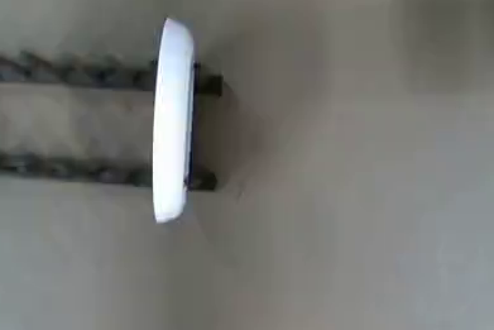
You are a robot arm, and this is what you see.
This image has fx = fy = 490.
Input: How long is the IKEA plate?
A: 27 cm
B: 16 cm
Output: B
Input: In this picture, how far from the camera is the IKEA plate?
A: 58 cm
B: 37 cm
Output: B
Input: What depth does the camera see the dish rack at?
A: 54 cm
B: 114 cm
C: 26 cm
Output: A
